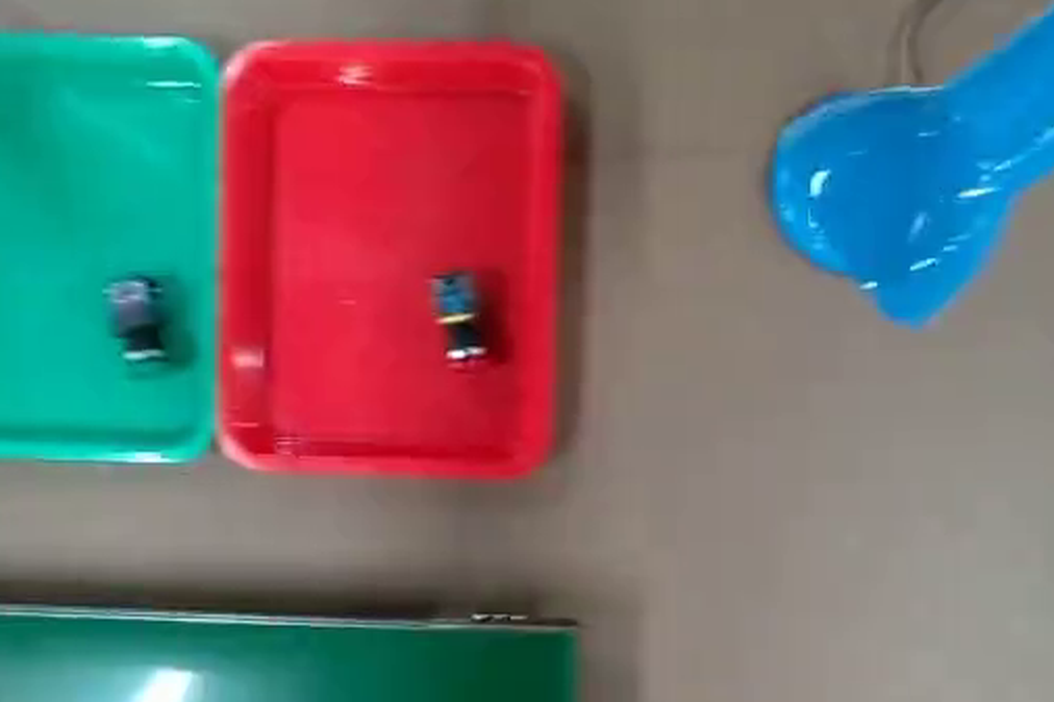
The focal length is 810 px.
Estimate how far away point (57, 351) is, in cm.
66.6
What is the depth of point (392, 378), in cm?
65.2
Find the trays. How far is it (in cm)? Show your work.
Position in the image: (392, 396)
Opposite edges: (387, 474), (395, 41)
Size in pixels = √((395 − 387)² + (474 − 41)²) = 433 px
Real size ≈ 33.0 cm
Depth = focal length × real size ÷ size in pixels = 810 × 33.0 ÷ 433 = 61.7 cm
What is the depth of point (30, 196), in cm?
66.2
